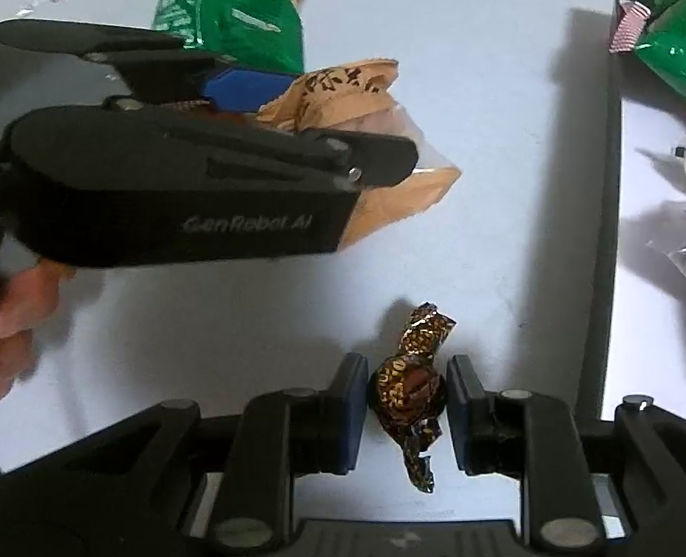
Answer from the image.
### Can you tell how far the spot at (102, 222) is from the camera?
About 10.2 cm.

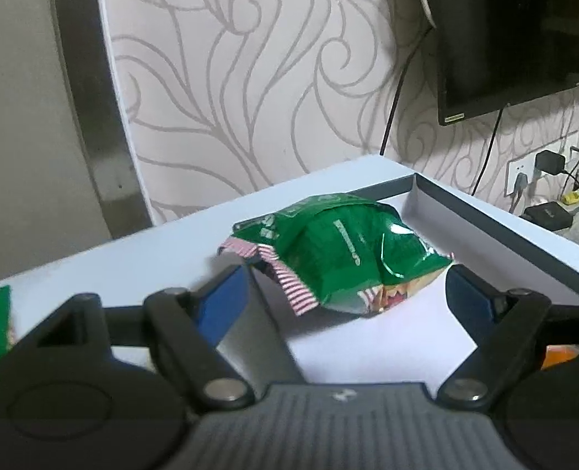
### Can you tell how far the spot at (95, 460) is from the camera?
About 4.7 cm.

